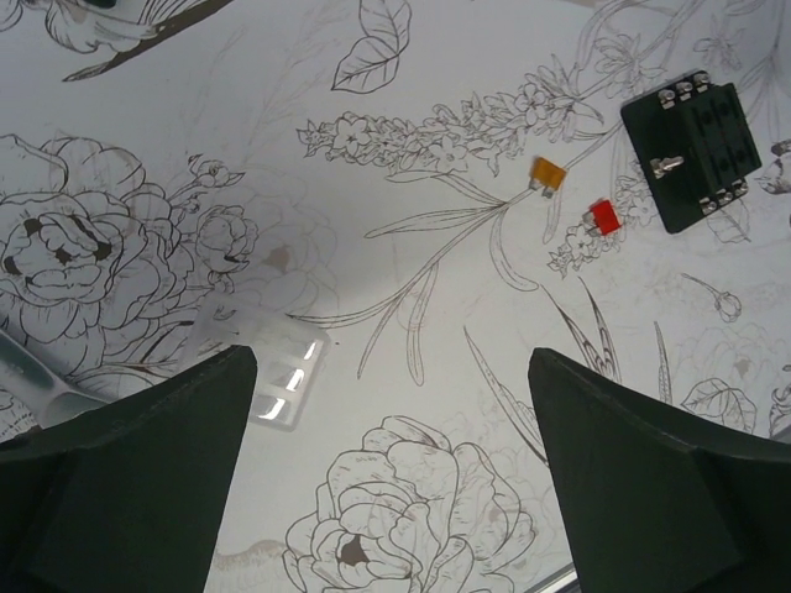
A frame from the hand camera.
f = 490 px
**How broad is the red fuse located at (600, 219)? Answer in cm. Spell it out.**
Two centimetres

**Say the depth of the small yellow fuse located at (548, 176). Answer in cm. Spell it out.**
Twenty-eight centimetres

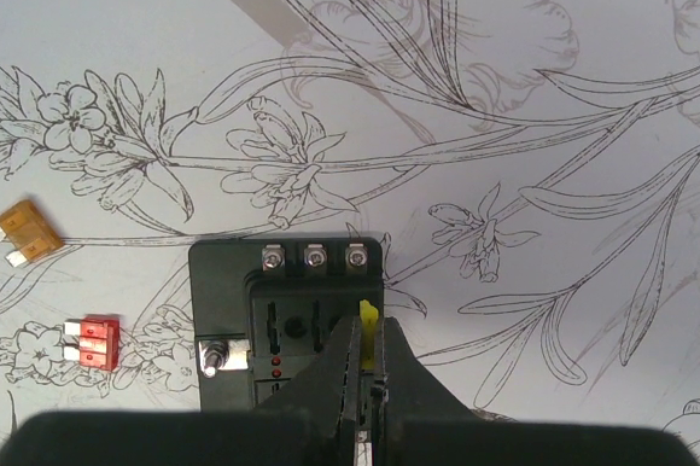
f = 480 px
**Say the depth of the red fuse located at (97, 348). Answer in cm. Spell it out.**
Seventeen centimetres

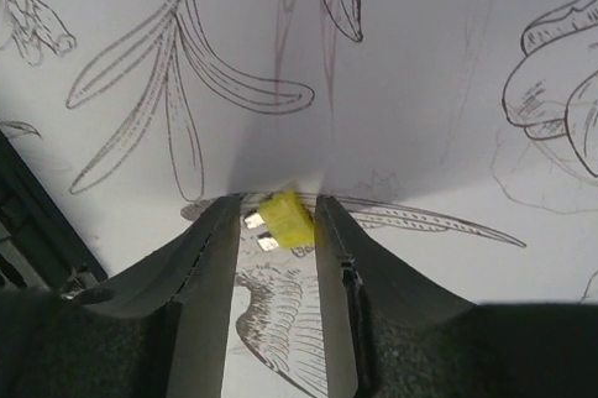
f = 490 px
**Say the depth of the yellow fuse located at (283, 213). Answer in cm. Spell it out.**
Fifteen centimetres

